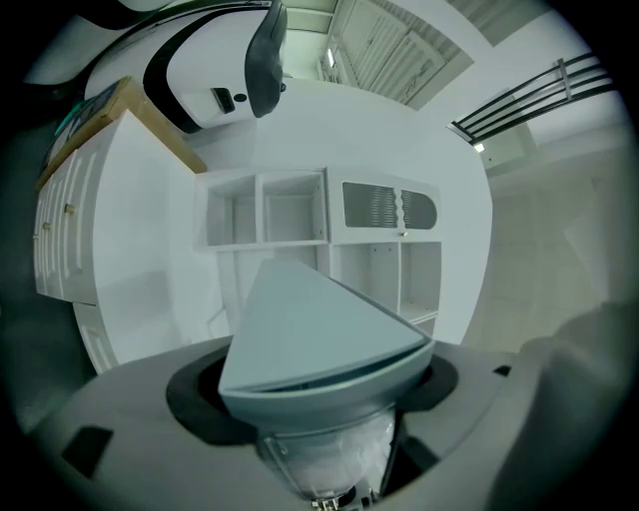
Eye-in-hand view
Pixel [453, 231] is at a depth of 101.9 centimetres.
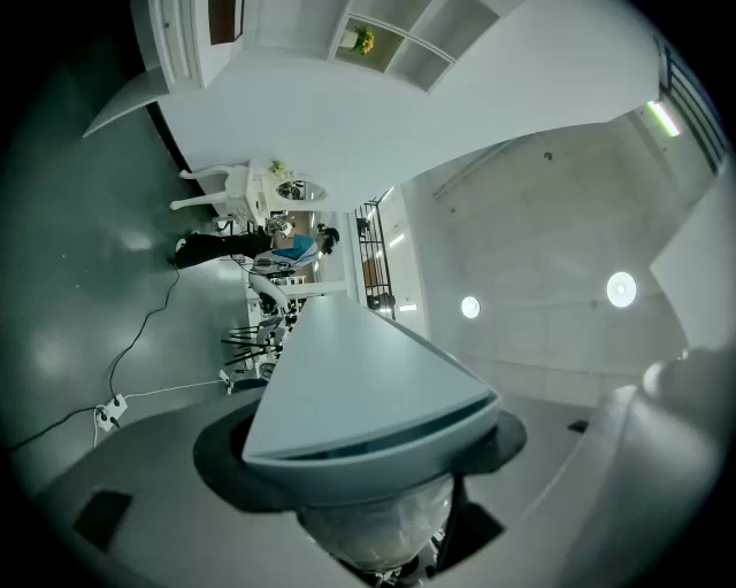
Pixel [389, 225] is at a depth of 530.5 centimetres.
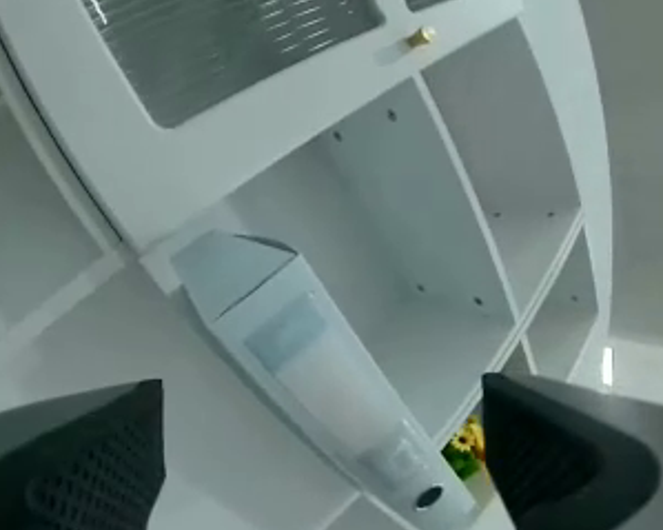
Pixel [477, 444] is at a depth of 49.0 centimetres.
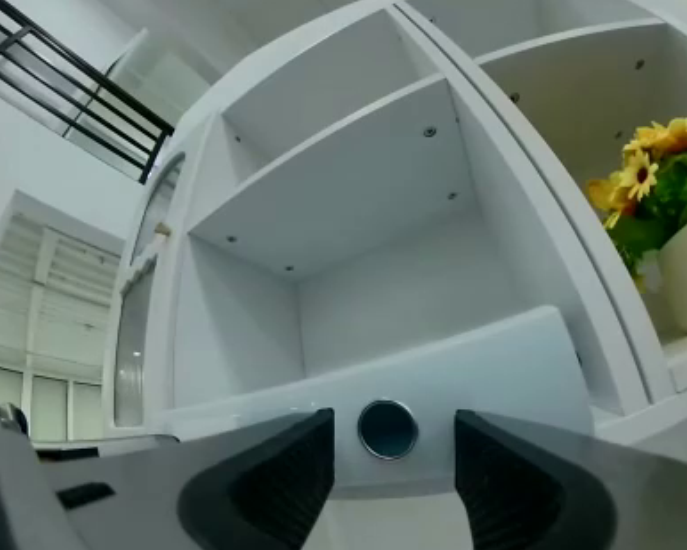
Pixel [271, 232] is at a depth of 42.4 centimetres.
